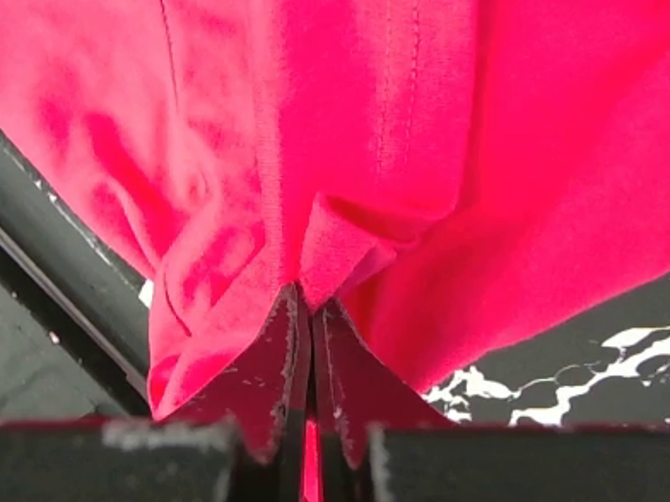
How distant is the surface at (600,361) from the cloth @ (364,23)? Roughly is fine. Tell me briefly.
The distance is about 16 centimeters.
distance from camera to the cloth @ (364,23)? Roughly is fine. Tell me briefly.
That's 15 centimeters.
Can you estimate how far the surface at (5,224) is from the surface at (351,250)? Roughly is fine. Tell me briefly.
About 17 centimeters apart.
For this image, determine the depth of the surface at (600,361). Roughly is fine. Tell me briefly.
Maybe 24 centimeters.
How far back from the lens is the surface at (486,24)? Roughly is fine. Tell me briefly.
Its depth is about 16 centimeters.
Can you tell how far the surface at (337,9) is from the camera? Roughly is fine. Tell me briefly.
15 centimeters.
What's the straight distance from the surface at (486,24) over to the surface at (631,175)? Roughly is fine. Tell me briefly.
Looks like 5 centimeters.
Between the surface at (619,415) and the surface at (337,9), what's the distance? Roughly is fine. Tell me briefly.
Around 19 centimeters, point to point.
